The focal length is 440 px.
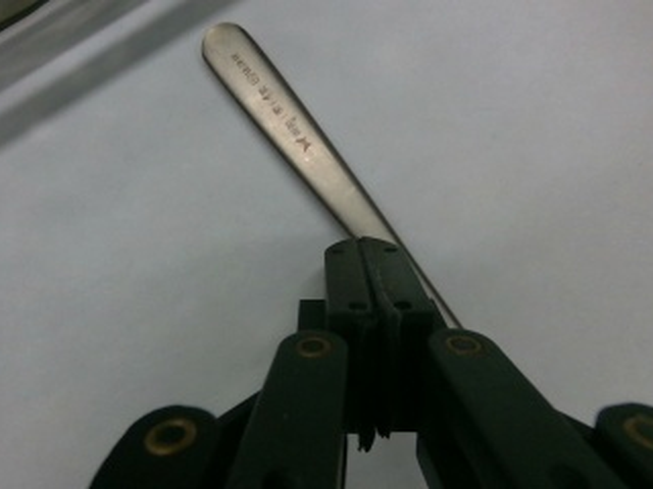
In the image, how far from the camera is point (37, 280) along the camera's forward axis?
10.6 centimetres

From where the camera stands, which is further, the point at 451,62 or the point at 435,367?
the point at 451,62

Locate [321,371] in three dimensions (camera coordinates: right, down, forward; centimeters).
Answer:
(-0.1, 1.8, 6.3)

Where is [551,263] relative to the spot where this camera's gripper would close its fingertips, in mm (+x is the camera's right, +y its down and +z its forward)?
(49, -3, 0)

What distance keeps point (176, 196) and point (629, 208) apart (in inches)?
4.58

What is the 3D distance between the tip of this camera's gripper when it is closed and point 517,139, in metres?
0.053

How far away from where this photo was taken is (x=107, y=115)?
0.108 meters

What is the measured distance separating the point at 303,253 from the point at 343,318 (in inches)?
1.55

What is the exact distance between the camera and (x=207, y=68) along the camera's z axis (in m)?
0.110

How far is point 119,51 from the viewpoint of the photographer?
0.357 ft

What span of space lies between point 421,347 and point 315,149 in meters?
0.058

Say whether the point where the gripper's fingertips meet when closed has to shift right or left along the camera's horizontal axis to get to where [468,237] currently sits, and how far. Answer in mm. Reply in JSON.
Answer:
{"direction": "right", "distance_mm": 27}

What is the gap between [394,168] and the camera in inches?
4.42

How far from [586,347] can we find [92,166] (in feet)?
0.435

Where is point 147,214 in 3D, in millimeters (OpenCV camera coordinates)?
(-44, -7, 108)

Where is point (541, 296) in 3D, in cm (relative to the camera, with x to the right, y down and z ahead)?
(5.5, 1.3, 11.3)

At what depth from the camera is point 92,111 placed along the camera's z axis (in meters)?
0.108

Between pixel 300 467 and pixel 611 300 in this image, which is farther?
pixel 611 300

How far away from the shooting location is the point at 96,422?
0.106 metres

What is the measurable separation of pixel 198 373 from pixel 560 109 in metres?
0.114

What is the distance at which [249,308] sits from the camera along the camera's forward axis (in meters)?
0.109

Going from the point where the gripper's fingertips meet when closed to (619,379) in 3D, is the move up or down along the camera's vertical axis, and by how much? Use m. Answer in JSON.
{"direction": "down", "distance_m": 0.028}

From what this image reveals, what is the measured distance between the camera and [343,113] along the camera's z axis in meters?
0.112

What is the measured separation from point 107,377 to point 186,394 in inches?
0.77
